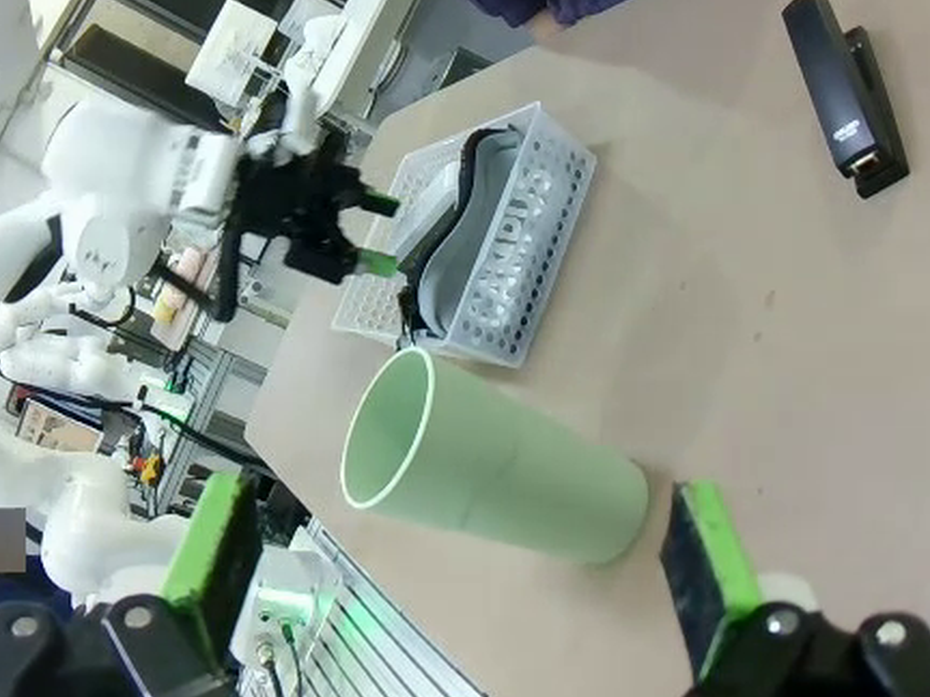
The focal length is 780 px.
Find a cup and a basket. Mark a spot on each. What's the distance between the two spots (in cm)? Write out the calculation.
Cup: at (444, 452), depth: about 35.5 cm
Basket: at (515, 269), depth: about 60.4 cm
Gap across the image: about 10.3 cm
Depth gap = 60.4 - 35.5 = 24.9 cm
Total distance = sqrt(gap across the image^2 + depth gap^2) = sqrt(10.3^2 + 24.9^2) = 26.9 cm
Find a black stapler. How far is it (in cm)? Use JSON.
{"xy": [836, 57], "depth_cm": 36.5}
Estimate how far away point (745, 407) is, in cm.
38.6
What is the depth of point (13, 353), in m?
2.210
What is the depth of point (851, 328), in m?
0.345
